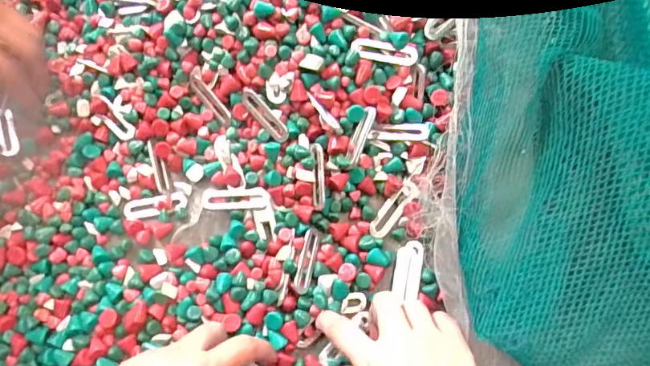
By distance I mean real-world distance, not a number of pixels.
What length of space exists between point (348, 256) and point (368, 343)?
8.2 centimetres

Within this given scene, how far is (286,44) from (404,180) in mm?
151

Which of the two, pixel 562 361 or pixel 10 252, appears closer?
pixel 562 361

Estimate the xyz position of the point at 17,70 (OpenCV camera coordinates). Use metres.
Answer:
(-0.261, -0.096, 0.426)

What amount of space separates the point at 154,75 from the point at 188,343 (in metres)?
0.236

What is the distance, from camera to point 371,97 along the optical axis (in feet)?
1.360

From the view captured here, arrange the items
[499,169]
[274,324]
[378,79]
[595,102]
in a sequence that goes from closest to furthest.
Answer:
[595,102], [499,169], [274,324], [378,79]

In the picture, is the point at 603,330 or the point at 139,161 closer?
the point at 603,330

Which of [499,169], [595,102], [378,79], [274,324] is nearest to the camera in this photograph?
[595,102]

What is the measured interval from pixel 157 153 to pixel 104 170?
0.051m

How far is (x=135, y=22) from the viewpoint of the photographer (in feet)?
1.482

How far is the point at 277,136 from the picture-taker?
422 mm

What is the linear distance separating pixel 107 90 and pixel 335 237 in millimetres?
244

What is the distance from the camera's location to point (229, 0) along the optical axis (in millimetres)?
424

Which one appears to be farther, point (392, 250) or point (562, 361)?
point (392, 250)

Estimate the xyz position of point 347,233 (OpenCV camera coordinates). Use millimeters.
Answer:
(18, 42, 412)

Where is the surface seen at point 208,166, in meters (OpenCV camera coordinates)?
(-0.100, -0.014, 0.431)

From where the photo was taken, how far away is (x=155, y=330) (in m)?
0.398

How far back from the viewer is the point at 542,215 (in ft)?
1.053

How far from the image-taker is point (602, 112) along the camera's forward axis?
30.3 centimetres

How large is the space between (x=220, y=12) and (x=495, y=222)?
281 millimetres

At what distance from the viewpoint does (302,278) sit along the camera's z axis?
0.399 metres

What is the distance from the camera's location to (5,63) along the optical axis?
1.375 feet
